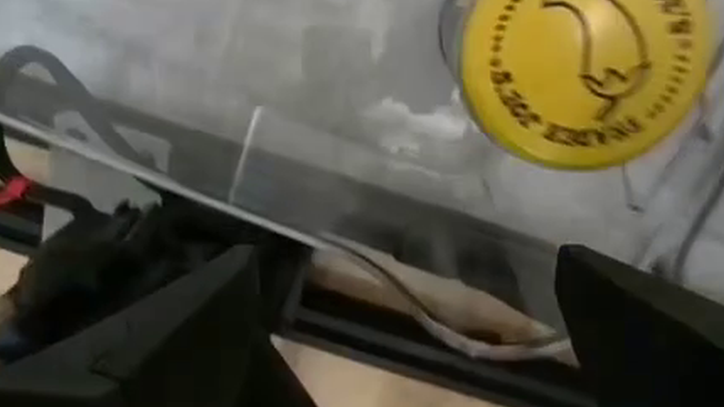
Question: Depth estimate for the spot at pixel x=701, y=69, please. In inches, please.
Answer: 4

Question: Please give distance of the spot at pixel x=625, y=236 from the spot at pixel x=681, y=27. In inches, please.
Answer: 6

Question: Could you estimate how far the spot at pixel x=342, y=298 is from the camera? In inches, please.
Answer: 11

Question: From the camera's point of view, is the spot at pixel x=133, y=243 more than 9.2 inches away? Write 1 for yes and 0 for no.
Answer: 0

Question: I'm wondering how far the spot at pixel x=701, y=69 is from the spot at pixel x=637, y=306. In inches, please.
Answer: 2

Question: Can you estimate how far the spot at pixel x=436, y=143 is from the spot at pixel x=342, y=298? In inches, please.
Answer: 4

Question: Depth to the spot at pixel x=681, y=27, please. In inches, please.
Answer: 4

